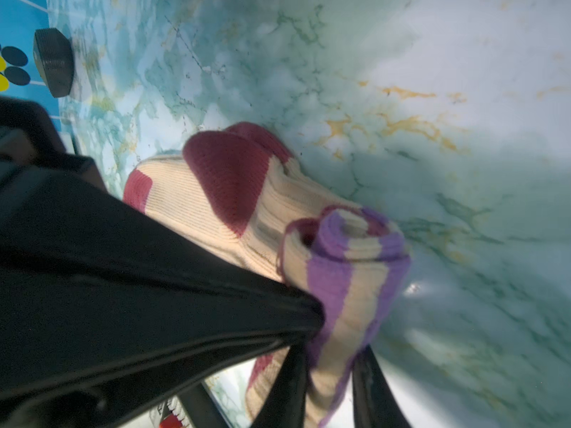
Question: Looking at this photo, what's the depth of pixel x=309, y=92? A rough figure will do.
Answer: 10 cm

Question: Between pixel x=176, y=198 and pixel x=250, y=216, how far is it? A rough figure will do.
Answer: 8 cm

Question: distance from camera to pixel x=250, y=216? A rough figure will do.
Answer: 13 cm

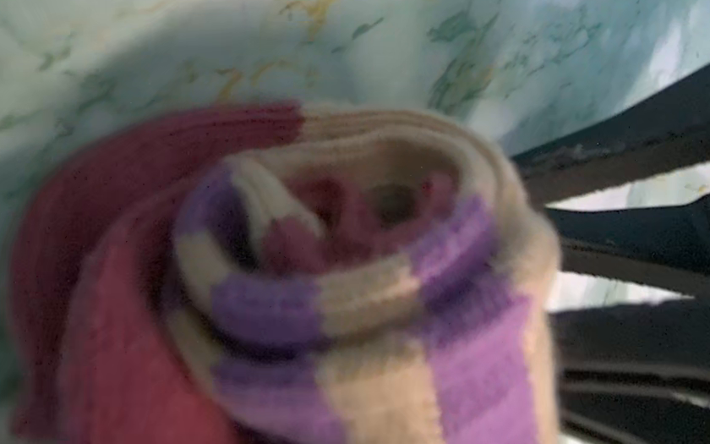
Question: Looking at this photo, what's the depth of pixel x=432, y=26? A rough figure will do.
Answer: 11 cm

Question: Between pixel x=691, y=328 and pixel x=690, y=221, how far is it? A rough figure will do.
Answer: 6 cm

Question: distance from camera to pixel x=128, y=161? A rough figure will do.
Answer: 8 cm

